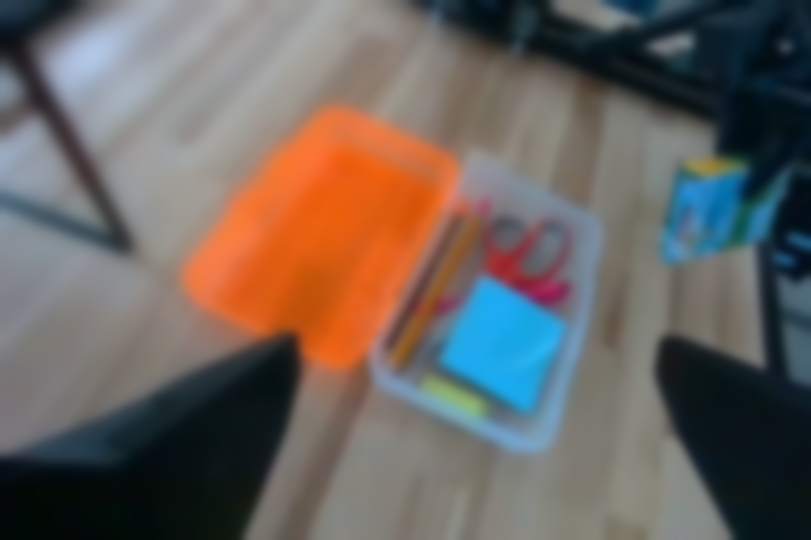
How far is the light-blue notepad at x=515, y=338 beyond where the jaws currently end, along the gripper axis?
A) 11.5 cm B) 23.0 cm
B)
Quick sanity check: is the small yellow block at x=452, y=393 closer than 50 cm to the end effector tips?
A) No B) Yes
B)
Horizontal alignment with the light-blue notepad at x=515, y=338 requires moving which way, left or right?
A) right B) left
A)
